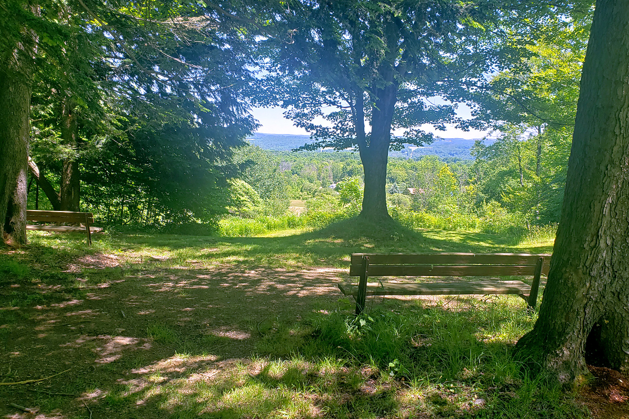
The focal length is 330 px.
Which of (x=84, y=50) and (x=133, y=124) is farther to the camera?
(x=133, y=124)

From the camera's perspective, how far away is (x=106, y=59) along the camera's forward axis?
418 inches

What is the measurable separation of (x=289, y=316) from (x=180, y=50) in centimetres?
1312

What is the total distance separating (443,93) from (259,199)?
17128mm

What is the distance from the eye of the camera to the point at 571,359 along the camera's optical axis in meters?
2.53

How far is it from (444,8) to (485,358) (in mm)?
8915

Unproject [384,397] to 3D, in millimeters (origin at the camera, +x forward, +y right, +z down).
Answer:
(2518, 540, 1451)

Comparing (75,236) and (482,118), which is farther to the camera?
(482,118)

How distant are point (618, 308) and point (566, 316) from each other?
0.39m

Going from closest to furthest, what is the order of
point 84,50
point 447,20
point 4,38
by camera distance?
point 4,38, point 84,50, point 447,20

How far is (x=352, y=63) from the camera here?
948 centimetres

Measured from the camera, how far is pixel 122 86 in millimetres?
8688

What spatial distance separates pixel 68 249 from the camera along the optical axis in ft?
22.1

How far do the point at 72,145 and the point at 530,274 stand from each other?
1339 cm

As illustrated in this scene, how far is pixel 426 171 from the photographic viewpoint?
237 ft

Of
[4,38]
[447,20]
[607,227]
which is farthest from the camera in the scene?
[447,20]

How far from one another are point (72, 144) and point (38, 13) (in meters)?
6.31

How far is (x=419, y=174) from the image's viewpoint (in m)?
72.8

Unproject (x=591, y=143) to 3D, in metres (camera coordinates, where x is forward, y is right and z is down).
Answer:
(2.56, 2.18, -0.52)

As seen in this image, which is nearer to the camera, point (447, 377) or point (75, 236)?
point (447, 377)

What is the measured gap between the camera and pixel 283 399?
2500 mm

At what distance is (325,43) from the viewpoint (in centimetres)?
902

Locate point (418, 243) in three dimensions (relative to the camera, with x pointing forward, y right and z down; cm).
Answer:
(1137, 361, 118)
